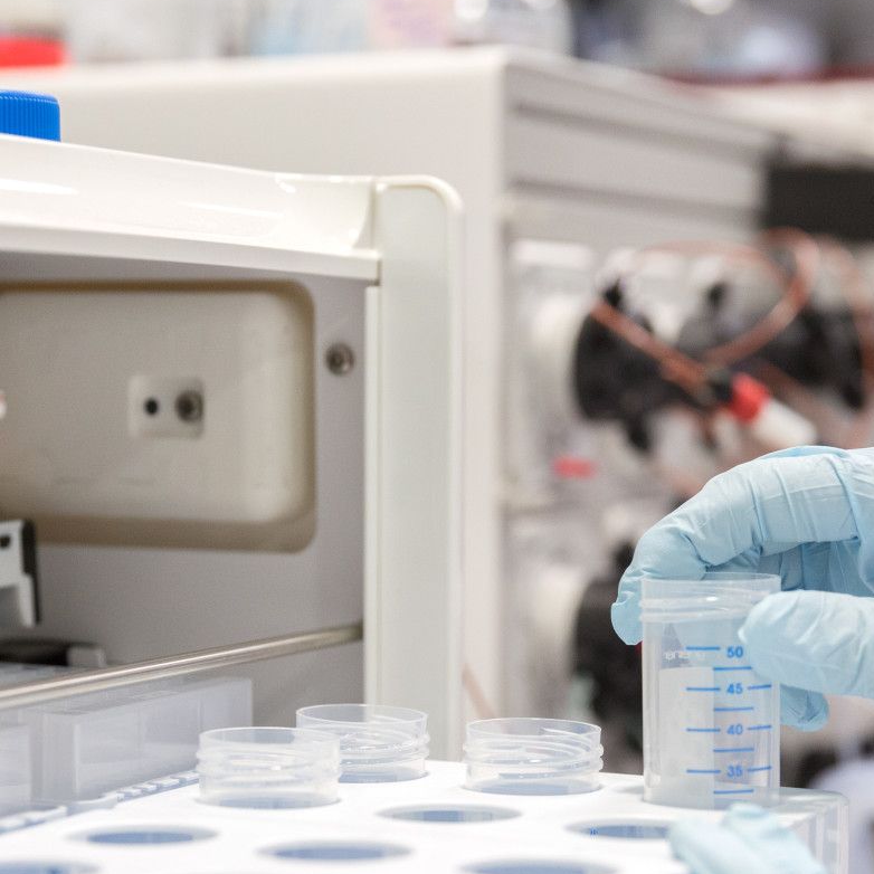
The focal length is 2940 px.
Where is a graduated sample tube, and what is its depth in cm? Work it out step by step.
Pixel: (705, 696)
Opposite edges: (696, 580), (713, 807)
Size in the image = √((713 - 696)² + (807 - 580)²) = 228 px
Physical size ≈ 4.7 cm
Distance = focal length · physical size / size in the image = 2940 · 4.7 / 228 = 60.6 cm
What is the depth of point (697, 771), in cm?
60.4
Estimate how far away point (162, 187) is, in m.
0.642
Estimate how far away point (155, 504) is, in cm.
73.2
